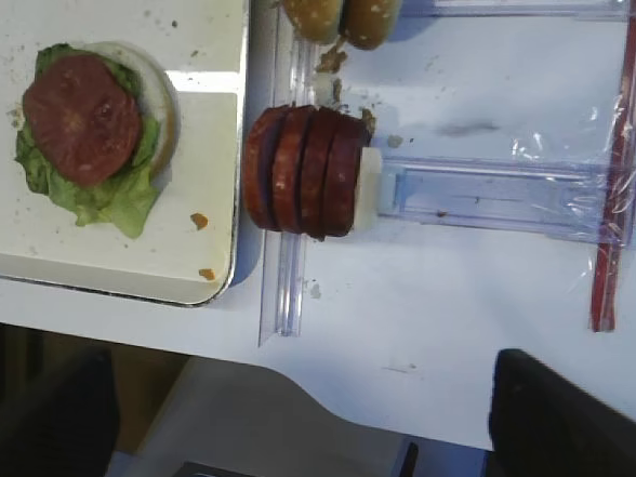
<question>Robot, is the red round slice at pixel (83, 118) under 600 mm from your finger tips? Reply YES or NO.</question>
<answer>YES</answer>
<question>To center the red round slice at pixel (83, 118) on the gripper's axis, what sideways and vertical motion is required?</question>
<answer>125 mm to the left / 29 mm up</answer>
